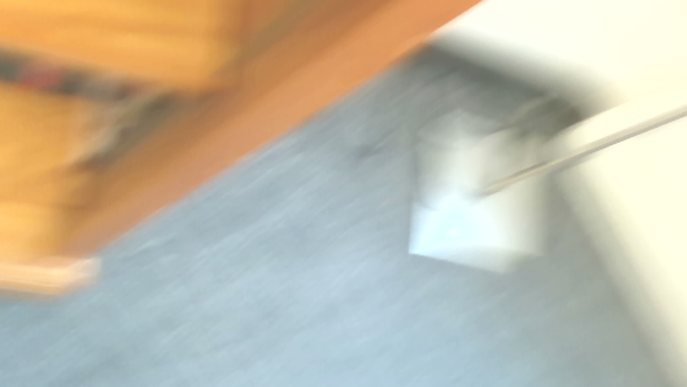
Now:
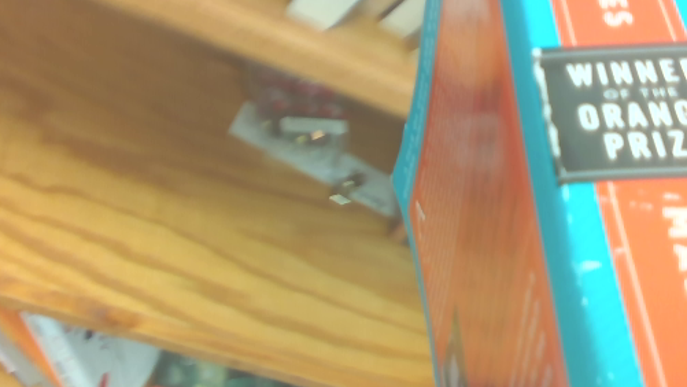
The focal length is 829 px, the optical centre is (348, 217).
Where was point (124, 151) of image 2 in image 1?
out of view
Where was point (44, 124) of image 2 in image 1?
out of view
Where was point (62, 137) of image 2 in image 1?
out of view
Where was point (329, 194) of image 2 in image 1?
out of view
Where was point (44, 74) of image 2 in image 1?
out of view
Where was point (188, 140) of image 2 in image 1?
out of view
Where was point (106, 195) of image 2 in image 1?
out of view
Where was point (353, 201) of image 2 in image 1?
out of view
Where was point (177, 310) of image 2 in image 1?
out of view
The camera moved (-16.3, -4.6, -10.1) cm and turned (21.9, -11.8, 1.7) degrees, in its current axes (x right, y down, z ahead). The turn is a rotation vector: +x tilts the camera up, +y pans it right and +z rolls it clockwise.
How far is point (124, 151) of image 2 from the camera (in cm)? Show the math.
Match in image 1: out of view, so can't triangulate
Depth ≈ 71.4 cm
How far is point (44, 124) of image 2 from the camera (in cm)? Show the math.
Match in image 1: out of view, so can't triangulate
Depth ≈ 69.1 cm
